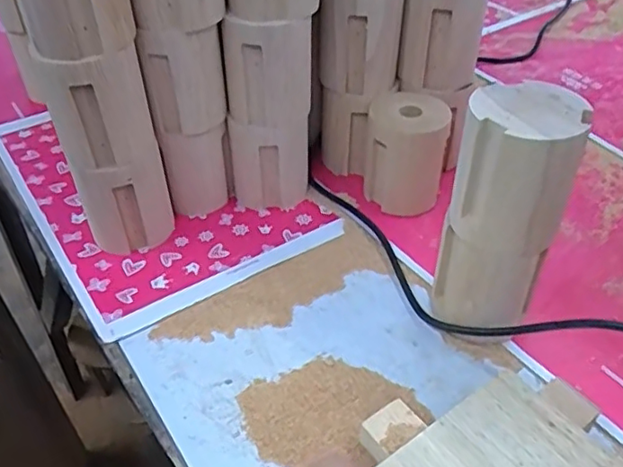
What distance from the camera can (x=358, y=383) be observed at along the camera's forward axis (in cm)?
47.0

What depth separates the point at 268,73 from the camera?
0.539m

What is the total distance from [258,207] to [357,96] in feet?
0.499

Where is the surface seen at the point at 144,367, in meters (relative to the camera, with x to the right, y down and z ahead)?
(-0.133, 0.107, 0.484)

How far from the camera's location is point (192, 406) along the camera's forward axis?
0.453 m

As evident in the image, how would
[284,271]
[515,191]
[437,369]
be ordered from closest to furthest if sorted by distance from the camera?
[515,191], [437,369], [284,271]

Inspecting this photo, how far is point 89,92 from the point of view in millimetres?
480

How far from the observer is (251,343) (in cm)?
50.4

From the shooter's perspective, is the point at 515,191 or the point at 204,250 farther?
the point at 204,250

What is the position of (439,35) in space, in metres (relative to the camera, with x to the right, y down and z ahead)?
(0.124, -0.192, 0.588)

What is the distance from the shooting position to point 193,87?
543mm

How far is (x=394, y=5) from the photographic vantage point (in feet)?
1.892

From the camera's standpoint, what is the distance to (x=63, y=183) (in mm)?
666

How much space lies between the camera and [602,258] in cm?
57.7

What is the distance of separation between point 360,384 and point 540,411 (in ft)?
0.430

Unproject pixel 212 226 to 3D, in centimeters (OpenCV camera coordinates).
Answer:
(-10.0, -0.7, 61.3)

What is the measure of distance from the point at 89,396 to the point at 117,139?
2.998 feet

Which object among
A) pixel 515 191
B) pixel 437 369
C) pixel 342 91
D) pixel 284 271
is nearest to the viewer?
pixel 515 191

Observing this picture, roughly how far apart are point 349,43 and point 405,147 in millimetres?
123

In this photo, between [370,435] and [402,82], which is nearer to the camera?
[370,435]

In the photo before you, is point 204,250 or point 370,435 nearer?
point 370,435

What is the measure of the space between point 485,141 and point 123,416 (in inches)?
42.52

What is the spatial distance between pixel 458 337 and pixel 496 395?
0.258ft
